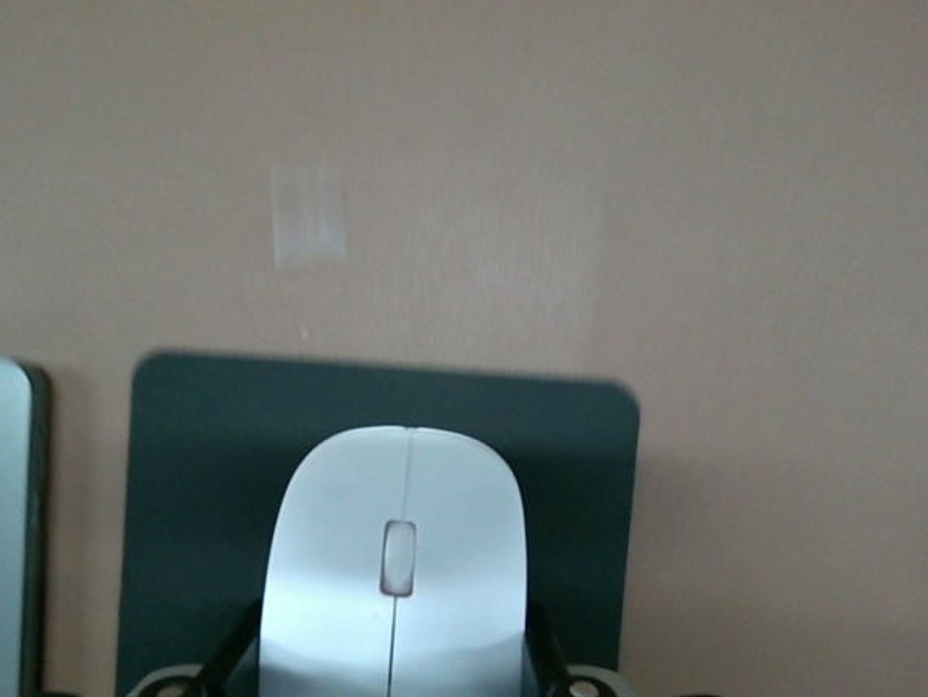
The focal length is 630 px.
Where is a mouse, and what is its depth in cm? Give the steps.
Position in the image: (393, 621)
Endpoints: (264, 599), (524, 608)
Span in pixels = sqrt((524 - 264)^2 + (608 - 599)^2) = 260 px
Actual span ≈ 5.6 cm
Depth = focal length * actual span / span in pixels = 630 * 5.6 / 260 = 13.6 cm
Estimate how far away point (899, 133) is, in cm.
19.6
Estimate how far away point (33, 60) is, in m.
0.200
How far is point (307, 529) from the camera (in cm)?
13.6
